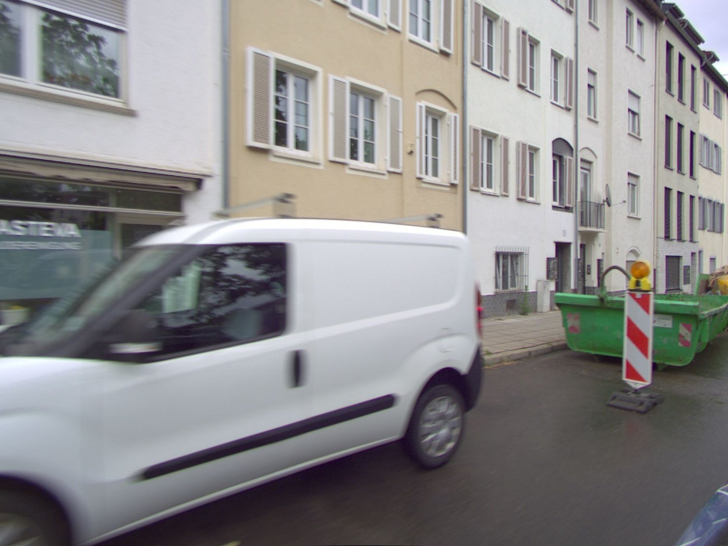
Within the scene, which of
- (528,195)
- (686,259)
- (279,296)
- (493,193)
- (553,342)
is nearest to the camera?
(279,296)

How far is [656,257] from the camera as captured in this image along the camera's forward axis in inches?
795

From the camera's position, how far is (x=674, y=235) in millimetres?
21421

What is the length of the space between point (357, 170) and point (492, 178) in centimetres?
523

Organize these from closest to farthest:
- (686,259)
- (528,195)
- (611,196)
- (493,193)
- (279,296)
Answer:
(279,296) → (493,193) → (528,195) → (611,196) → (686,259)

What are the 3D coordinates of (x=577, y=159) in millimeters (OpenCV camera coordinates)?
(7440, -3796, 15661)

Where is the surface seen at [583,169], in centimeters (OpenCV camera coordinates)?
(786, -359, 1610)

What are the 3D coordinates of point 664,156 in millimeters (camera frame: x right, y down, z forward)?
(13570, -5080, 20202)

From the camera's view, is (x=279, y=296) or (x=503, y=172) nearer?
(x=279, y=296)

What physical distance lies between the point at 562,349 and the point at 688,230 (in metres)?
18.8

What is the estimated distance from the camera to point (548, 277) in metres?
14.5

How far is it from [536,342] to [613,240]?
11.0 m

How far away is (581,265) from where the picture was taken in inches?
620

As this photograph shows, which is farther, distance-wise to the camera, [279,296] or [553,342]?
[553,342]

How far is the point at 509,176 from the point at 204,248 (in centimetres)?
1199

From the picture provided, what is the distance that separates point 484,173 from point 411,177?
325 centimetres

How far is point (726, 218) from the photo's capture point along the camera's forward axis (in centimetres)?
2775

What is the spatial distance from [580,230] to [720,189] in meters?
18.2

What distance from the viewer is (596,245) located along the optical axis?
55.3 ft

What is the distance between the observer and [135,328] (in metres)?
3.42

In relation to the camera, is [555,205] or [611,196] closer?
[555,205]

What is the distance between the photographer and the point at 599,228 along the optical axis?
1601cm

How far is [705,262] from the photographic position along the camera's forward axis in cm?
2538
